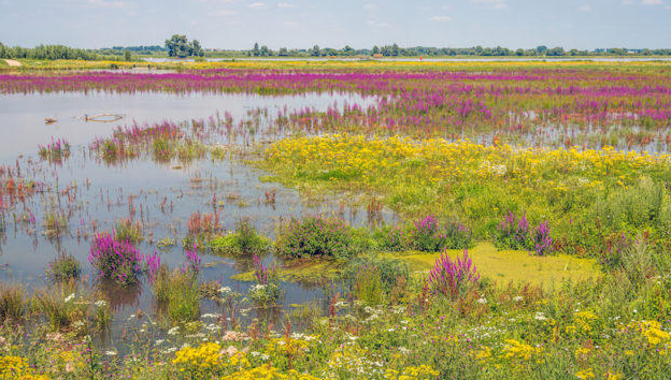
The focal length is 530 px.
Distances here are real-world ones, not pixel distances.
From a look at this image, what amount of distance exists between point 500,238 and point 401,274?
2.85 meters

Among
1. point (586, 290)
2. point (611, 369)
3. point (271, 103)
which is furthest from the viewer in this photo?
point (271, 103)

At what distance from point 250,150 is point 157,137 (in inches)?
175

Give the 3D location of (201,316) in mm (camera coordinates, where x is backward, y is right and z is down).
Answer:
(-7413, -1868, 1768)

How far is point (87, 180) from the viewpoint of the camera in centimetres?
1604

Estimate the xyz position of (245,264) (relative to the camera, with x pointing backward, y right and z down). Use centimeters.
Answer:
(-980, -166, 138)

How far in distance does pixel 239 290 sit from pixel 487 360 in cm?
443

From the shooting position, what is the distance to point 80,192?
1480 cm

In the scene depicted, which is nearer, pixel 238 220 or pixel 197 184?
pixel 238 220

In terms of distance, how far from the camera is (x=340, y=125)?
25686mm

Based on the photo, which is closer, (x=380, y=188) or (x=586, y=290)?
(x=586, y=290)

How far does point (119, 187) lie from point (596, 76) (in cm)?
5202

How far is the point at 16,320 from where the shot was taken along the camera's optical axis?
25.0 ft

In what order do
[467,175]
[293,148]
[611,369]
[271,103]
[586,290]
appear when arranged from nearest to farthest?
[611,369], [586,290], [467,175], [293,148], [271,103]

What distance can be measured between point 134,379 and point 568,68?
272 ft

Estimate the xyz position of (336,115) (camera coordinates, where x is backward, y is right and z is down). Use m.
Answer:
(-27.18, 0.04, -3.82)

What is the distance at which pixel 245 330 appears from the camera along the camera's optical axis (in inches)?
280

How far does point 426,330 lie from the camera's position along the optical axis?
20.9 feet

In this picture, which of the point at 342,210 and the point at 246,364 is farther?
the point at 342,210

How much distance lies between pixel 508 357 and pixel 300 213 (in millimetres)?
7737

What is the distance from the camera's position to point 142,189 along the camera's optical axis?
15.2 metres

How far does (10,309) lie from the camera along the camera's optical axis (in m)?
7.68

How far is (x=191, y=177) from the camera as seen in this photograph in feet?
54.2
